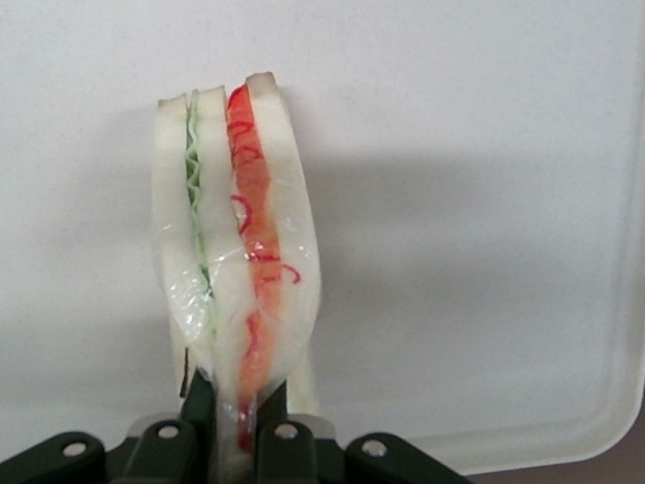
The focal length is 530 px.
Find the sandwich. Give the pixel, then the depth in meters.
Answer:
(237, 250), 0.143 meters

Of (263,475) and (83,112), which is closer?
(263,475)

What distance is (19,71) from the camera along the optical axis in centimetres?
20.6

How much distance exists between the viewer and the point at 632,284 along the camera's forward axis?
282mm

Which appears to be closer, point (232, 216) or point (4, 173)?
point (232, 216)

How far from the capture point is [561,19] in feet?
0.775

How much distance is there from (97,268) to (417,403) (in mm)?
176

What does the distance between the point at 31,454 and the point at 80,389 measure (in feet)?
0.524

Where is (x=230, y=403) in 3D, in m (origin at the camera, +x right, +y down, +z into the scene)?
(-0.023, 0.040, 0.131)

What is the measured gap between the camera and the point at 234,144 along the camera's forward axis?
6.35 inches

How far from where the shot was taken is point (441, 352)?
0.277 metres

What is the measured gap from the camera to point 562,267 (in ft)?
0.896

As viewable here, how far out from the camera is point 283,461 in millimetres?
108

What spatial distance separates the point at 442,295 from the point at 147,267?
0.144m

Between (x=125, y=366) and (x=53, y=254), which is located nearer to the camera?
(x=53, y=254)

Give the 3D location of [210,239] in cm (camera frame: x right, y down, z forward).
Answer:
(-3.1, -0.1, 14.4)

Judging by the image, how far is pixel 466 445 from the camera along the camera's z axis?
297mm

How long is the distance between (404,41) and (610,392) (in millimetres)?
219
